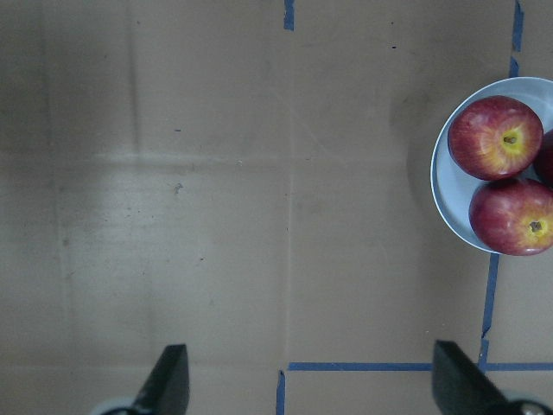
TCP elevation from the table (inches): 11.1
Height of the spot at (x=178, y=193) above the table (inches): 0.0
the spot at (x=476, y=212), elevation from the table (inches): 1.4
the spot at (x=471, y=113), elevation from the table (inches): 2.2
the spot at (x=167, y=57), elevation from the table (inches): 0.0
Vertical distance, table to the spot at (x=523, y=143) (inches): 2.8
